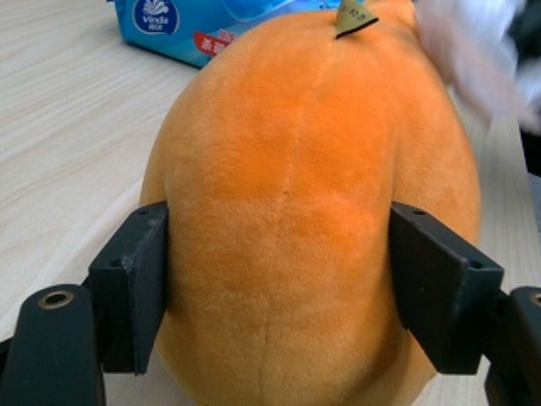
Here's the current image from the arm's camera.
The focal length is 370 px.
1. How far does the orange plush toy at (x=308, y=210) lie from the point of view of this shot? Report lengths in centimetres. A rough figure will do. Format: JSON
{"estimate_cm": 8}
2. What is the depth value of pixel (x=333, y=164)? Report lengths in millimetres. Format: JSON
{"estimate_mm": 78}
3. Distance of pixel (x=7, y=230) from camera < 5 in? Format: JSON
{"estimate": false}
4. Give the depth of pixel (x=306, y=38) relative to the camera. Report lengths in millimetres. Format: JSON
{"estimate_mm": 92}
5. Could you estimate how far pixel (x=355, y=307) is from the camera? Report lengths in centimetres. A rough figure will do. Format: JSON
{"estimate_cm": 8}
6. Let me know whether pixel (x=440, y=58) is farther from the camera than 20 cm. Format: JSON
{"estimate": false}
